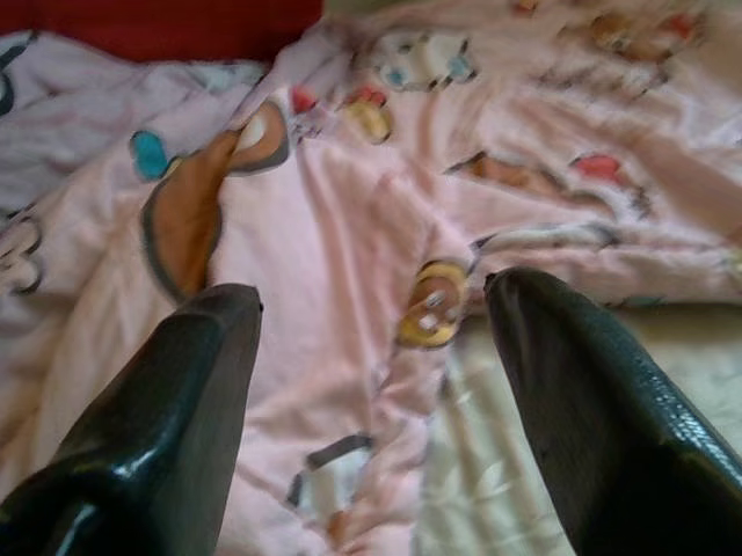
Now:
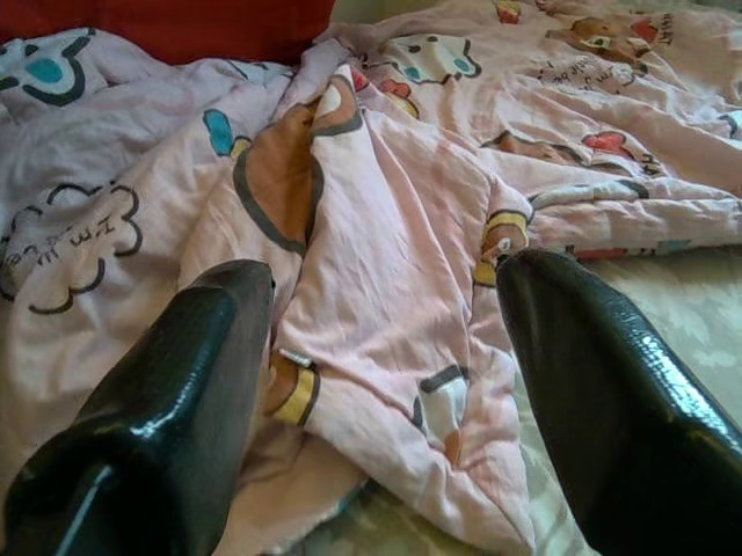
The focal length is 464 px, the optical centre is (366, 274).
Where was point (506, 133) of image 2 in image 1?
[482, 154]
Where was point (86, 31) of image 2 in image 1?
[27, 37]
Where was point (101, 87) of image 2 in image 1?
[37, 99]
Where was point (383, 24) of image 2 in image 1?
[377, 19]
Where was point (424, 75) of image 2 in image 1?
[409, 81]
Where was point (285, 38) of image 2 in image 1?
[267, 32]
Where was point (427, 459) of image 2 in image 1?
[294, 546]
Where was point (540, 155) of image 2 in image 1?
[516, 182]
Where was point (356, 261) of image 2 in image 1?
hidden
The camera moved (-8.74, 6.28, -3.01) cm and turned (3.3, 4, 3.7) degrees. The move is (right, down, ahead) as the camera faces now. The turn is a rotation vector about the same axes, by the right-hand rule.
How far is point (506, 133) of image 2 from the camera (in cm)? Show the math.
Same point in image 1: (482, 154)
Lens distortion: small
Without the rotation = (482, 154) rotated by (-3.3, -4, -3.7) degrees = (440, 178)
Shift in x = 440 - 506 = -66 px
Pixels from centre = 440 - 366 = 74 px
Depth = (focal length · move right - pixels from centre · move ahead) / shift = (464 · (-8.74) - 74 · (-3.01)) / (-66) = (-4055.36 - (-222.74)) / (-66) = -3832.62 / (-66) = 58.1 cm
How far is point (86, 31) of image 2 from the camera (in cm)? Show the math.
Same point in image 1: (27, 37)
Lens distortion: small
Without the rotation = (27, 37) rotated by (-3.3, -4, -3.7) degrees = (-30, 81)
Shift in x = -30 - 86 = -116 px
Pixels from centre = -30 - 366 = -396 px
Depth = (focal length · move right - pixels from centre · move ahead) / shift = (464 · (-8.74) - (-396) · (-3.01)) / (-116) = (-4055.36 - 1191.96) / (-116) = -5247.32 / (-116) = 45.2 cm
